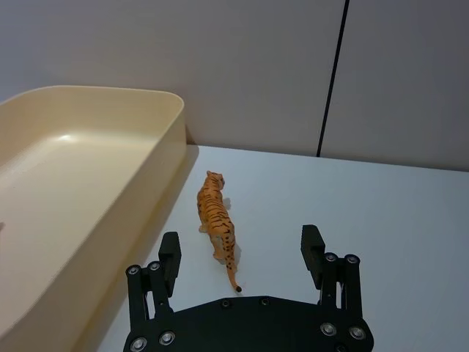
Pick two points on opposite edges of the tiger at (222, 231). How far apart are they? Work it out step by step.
True size ≈ 2.4 cm
Endpoints: (207, 233), (234, 230)
Size in the image = √((234 − 207)² + (233 − 230)²) = 27 px
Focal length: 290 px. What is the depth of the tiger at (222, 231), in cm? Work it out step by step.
Depth = focal length × true size ÷ size in the image = 290 × 2.4 ÷ 27 = 25.8 cm
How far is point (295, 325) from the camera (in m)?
0.103
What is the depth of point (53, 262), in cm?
28.9
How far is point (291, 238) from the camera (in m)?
0.305
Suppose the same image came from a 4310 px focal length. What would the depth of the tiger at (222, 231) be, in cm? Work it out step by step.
Depth = focal length × true size ÷ size in the image = 4310 × 2.4 ÷ 27 = 383.1 cm
